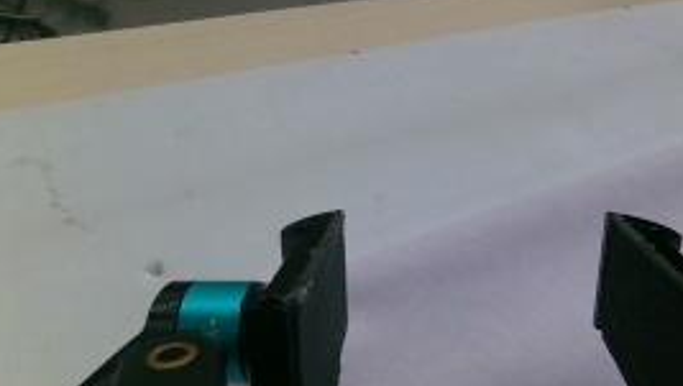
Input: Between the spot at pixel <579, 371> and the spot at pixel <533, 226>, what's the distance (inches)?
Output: Approx. 2.5 in.
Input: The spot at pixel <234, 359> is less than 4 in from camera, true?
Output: Yes.
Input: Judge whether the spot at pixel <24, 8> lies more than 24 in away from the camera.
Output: Yes.
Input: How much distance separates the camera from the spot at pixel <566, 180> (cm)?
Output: Approx. 23.5 cm.
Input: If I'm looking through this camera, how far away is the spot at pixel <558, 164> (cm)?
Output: Approx. 24.2 cm.
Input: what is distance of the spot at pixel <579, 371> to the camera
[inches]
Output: Approx. 6.8 in.
